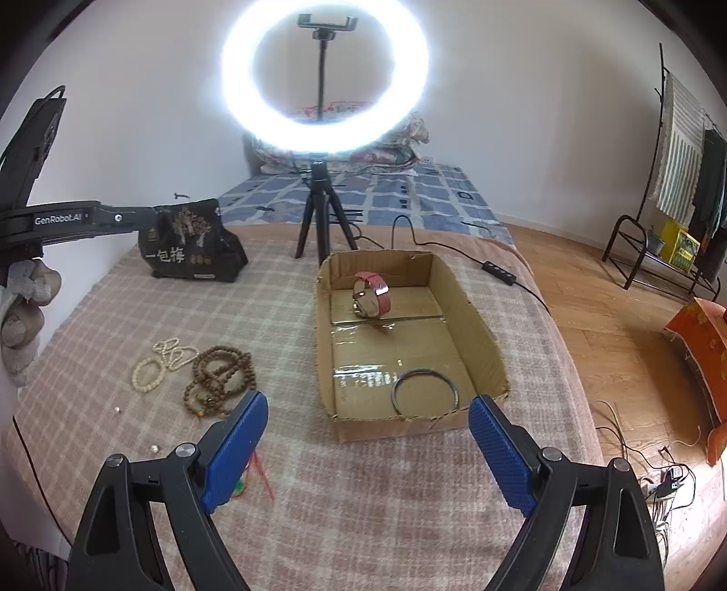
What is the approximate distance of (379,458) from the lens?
0.240m

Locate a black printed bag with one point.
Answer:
(191,246)

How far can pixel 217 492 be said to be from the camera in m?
0.060

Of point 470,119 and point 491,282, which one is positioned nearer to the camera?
point 491,282

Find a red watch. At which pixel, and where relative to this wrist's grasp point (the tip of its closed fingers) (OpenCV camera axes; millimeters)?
(373,291), offset (9, -67, 214)

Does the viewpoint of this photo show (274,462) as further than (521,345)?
No

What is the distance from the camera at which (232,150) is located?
92.3 cm

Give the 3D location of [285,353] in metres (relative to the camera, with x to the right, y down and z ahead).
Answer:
(-0.098, 0.045, 0.334)

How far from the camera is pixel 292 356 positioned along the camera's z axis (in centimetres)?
33.0

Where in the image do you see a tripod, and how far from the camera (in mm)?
[321, 218], 394 mm

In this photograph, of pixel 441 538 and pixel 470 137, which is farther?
pixel 470 137

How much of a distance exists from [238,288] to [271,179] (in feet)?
2.719

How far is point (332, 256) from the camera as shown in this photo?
1.287 feet

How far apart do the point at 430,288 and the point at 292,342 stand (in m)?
0.221

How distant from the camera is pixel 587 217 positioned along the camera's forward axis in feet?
4.528

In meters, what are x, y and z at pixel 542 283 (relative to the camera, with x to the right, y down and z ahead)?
(0.799, -0.148, 1.076)

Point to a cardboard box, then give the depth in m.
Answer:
[482,337], 0.286 m

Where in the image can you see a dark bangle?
(425,392)

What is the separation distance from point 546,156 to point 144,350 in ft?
6.481

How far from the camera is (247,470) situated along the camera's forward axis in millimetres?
220

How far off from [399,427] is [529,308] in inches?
12.95

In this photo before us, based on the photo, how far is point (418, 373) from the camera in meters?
0.304

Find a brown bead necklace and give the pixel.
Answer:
[218,378]
